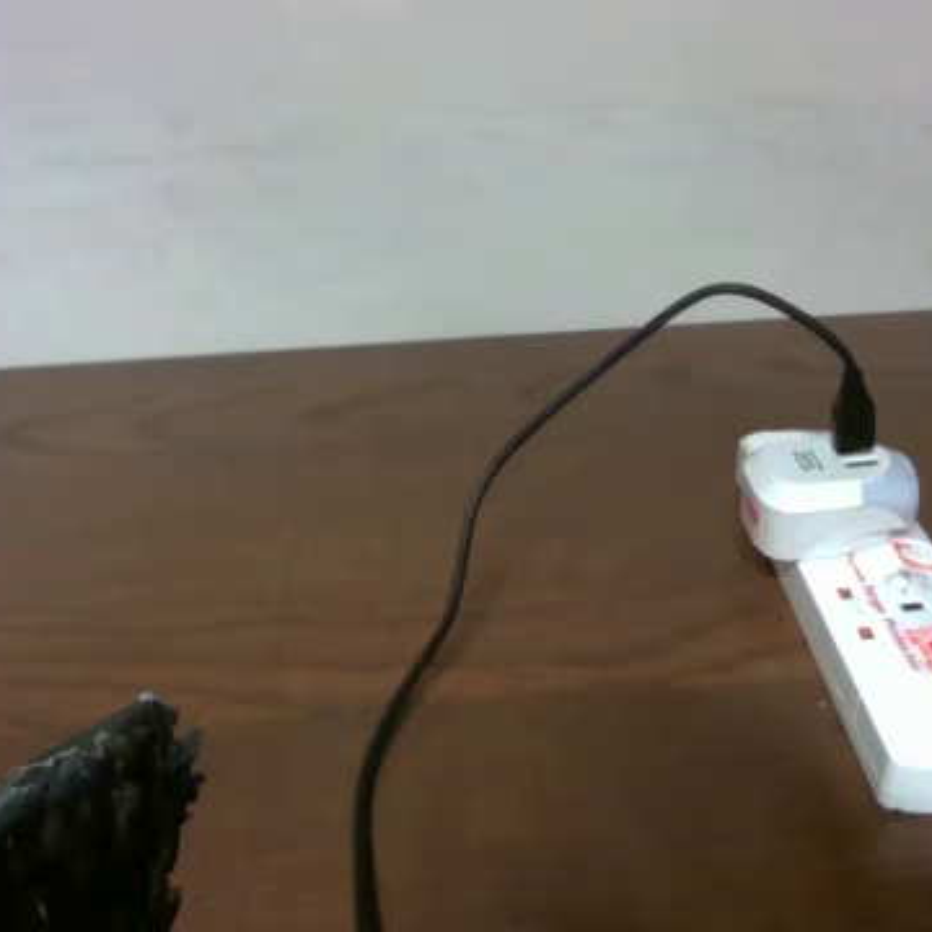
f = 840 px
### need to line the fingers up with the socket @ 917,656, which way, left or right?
It's right for the socket @ 917,656.

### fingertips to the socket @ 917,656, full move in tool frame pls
Move 4.6 inches to the right, 4.5 inches down and 6.7 inches forward.

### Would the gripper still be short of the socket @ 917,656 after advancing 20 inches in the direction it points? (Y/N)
N

